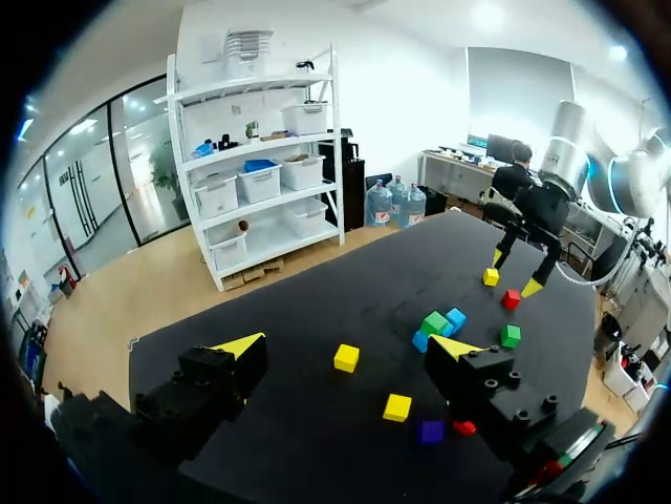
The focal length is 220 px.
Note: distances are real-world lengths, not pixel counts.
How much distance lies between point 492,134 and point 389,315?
2840mm

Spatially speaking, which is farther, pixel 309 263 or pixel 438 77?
pixel 438 77

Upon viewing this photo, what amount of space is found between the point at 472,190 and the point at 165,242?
438.8cm

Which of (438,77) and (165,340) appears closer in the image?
(165,340)

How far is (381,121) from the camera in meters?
2.100

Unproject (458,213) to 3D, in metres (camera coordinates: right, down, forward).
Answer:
(0.459, -0.174, 0.802)

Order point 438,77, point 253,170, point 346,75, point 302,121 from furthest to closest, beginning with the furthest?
point 438,77 > point 346,75 > point 253,170 > point 302,121

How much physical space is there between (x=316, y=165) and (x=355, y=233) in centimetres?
84.2

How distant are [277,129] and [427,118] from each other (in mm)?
1965

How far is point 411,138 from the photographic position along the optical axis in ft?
7.902

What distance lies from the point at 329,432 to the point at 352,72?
2506 mm

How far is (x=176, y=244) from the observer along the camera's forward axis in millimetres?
2153

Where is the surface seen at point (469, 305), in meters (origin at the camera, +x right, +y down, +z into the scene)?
(0.263, 0.103, 0.410)

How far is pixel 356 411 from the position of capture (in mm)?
255

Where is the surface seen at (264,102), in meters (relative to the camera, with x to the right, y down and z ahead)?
(-0.676, -1.290, 1.428)

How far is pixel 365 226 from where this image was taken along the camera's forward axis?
7.556ft

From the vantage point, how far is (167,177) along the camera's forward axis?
7.050 ft

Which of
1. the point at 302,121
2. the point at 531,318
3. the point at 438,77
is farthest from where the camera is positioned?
the point at 438,77

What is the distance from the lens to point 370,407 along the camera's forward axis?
0.258 meters

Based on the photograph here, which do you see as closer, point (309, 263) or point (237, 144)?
point (237, 144)

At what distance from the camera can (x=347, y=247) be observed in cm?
197.3

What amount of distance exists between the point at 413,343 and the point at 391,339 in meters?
0.039

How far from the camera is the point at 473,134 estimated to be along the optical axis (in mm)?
2537
